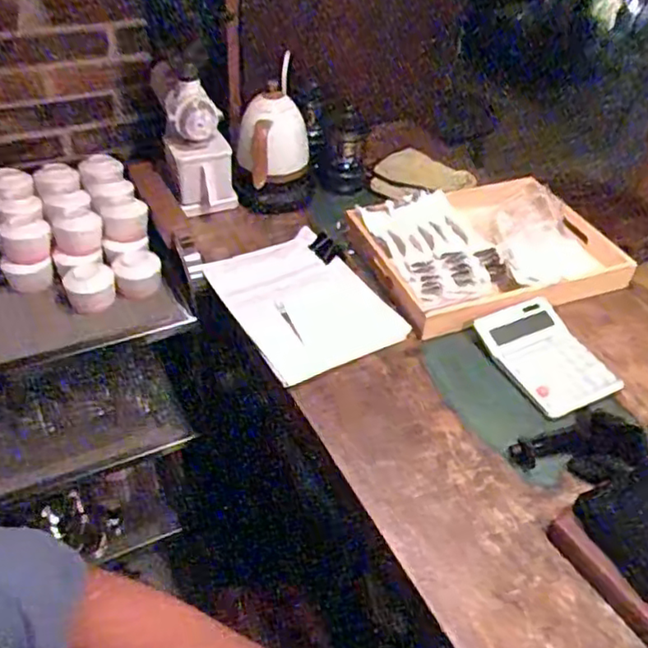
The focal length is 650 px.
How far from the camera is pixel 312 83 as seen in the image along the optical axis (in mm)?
1088

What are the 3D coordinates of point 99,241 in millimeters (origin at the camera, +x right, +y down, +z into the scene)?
(-397, -146, 1151)

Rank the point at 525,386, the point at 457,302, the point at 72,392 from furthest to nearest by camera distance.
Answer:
the point at 72,392 > the point at 457,302 > the point at 525,386

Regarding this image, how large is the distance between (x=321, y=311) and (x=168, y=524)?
52.4 centimetres

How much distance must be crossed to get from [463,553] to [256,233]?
726 millimetres

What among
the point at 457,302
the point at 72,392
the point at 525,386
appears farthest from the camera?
the point at 72,392

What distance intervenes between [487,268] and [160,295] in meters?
0.549

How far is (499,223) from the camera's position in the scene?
1.161 meters

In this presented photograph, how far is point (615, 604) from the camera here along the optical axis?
0.696 m

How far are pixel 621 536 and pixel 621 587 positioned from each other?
0.193 ft

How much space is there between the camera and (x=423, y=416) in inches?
34.37

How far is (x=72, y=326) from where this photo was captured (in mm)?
1190

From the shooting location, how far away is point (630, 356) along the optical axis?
96.7 cm

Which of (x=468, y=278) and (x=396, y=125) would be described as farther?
(x=396, y=125)

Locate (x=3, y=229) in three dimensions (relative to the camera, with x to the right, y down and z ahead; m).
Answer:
(-0.532, -0.158, 1.081)

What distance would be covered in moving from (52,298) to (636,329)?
3.202 ft

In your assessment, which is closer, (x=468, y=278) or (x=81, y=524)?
(x=468, y=278)

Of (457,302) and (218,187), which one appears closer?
(457,302)

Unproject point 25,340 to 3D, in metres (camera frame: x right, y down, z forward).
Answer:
(-0.553, 0.030, 1.205)

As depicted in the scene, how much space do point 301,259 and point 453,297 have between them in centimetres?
27.0

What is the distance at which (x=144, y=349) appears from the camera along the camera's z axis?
1.095 m

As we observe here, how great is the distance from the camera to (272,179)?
1.231 meters

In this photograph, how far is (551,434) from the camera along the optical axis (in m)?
0.859
